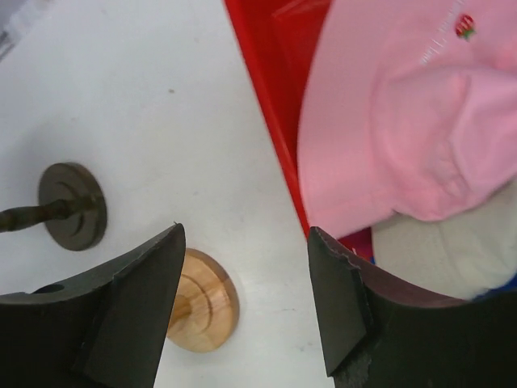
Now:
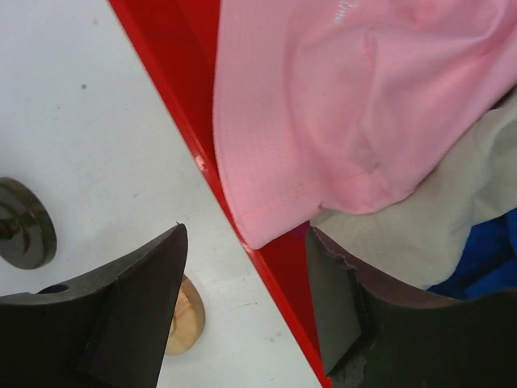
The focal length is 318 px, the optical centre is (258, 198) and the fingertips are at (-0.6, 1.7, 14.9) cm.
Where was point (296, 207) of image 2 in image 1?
[370, 209]
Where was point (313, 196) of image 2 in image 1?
[386, 201]
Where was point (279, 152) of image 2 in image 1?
[356, 162]
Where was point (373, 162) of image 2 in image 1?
[450, 174]
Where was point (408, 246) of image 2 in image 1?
[471, 250]
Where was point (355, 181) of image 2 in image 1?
[425, 193]
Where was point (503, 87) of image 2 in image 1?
out of view
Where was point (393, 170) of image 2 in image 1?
[473, 179]
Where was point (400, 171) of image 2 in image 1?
[479, 180]
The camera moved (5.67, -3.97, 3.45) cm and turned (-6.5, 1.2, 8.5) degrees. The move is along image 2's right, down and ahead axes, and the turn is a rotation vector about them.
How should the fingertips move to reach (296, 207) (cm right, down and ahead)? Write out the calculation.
Same point in image 1: (370, 209)
Lens distortion: small
Corrected for the turn = (370, 209) rotated by (6.5, -1.2, -8.5) degrees = (361, 157)
Shift in x = 361 - 296 = 65 px
Pixels from centre = 361 - 258 = 103 px
Depth = (focal length * move right - pixels from centre * move ahead) / shift = (318 * 5.67 - 103 * 3.45) / 65 = (1803.06 - 355.35) / 65 = 1447.71 / 65 = 22.3 cm
Right of the camera = (x - centre x) * depth / focal length = (296 - 258) * 22.3 / 318 = 2.7 cm
Down from the camera = (y - centre y) * depth / focal length = (207 - 198) * 22.3 / 318 = 0.6 cm
From the fingertips = (right, down, depth) - fingertips = (2.7, 0.6, 22.3) - (-0.6, 1.7, 14.9) = (3.3, -1.1, 7.4) cm
If I closed now, would that point be between the fingertips? no
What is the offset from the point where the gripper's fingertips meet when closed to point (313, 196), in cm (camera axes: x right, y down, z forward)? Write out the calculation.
Same point in image 1: (386, 201)
Lens distortion: small
Corrected for the turn = (386, 201) rotated by (6.5, -1.2, -8.5) degrees = (376, 147)
Shift in x = 376 - 313 = 63 px
Pixels from centre = 376 - 258 = 118 px
Depth = (focal length * move right - pixels from centre * move ahead) / shift = (318 * 5.67 - 118 * 3.45) / 63 = (1803.06 - 407.1) / 63 = 1395.96 / 63 = 22.2 cm
Right of the camera = (x - centre x) * depth / focal length = (313 - 258) * 22.2 / 318 = 3.8 cm
Down from the camera = (y - centre y) * depth / focal length = (196 - 198) * 22.2 / 318 = -0.1 cm
From the fingertips = (right, down, depth) - fingertips = (3.8, -0.1, 22.2) - (-0.6, 1.7, 14.9) = (4.4, -1.8, 7.3) cm
If I closed now, would that point be between the fingertips? no
